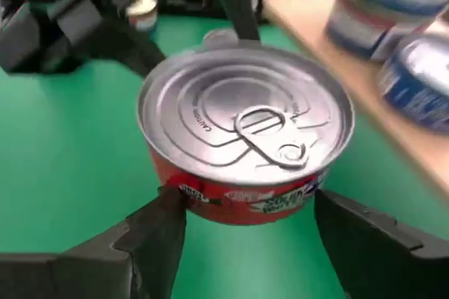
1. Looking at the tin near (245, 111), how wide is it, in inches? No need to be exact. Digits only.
3
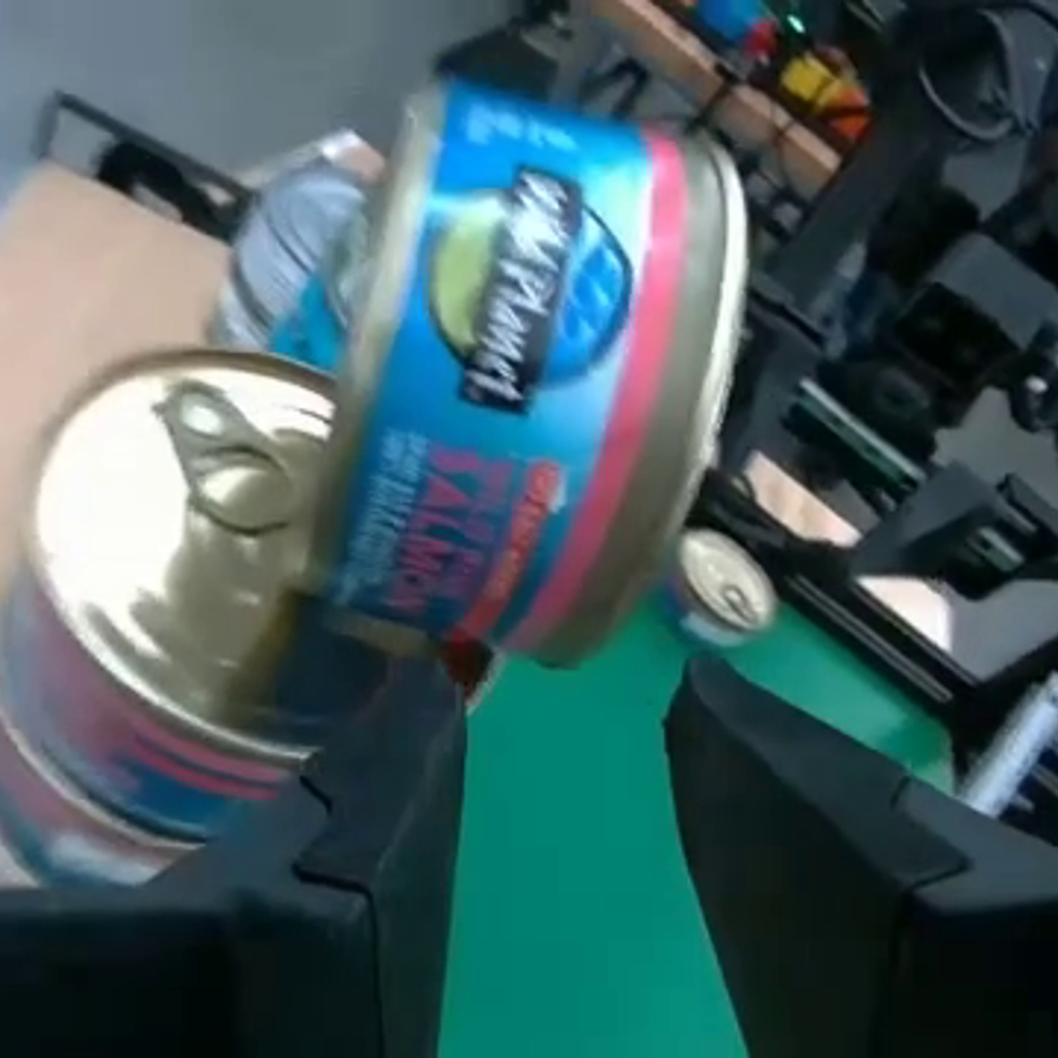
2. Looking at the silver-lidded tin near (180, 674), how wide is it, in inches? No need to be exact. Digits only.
2
